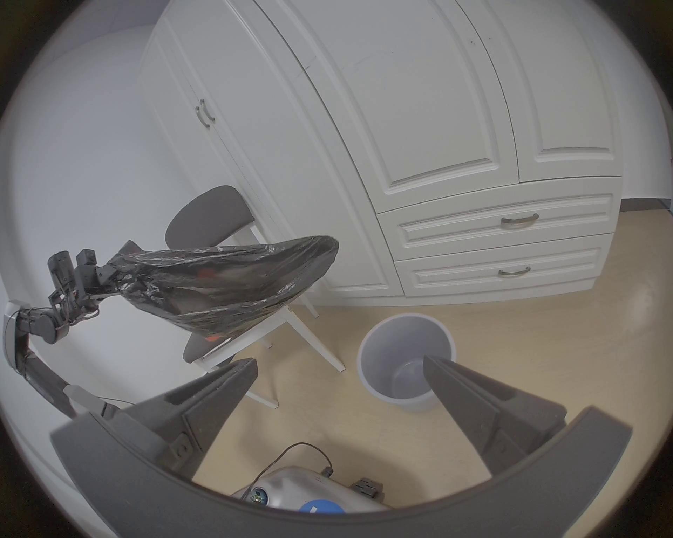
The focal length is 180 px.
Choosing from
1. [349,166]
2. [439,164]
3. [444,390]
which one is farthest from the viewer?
[349,166]

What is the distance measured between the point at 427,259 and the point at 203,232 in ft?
2.758

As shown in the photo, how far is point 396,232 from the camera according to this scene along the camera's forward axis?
531mm

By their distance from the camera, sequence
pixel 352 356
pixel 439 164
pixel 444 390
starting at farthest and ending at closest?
pixel 352 356 → pixel 439 164 → pixel 444 390

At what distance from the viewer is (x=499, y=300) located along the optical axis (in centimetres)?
52.9

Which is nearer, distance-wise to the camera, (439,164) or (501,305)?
(439,164)

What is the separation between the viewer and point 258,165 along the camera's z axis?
1.778 feet

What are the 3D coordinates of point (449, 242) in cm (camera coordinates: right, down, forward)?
(33.5, -8.0, 47.9)

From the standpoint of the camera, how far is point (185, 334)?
809 mm

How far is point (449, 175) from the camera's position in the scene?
0.365 meters

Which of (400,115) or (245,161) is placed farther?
(245,161)

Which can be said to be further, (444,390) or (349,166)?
(349,166)

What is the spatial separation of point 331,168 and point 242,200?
1.292 ft

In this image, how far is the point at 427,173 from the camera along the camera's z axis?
1.262 feet

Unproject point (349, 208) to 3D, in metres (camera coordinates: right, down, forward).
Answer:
(0.043, -0.186, 0.541)

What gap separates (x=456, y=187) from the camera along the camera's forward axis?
0.375 metres

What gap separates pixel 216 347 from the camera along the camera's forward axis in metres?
0.427

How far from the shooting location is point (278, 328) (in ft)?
3.456

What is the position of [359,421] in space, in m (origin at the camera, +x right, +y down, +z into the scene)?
(0.078, 0.491, 0.477)

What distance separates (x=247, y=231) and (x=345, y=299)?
57.7 centimetres

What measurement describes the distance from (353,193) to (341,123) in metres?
0.194

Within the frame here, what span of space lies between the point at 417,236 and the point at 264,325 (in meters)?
0.514

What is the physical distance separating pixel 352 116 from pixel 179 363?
1335 mm
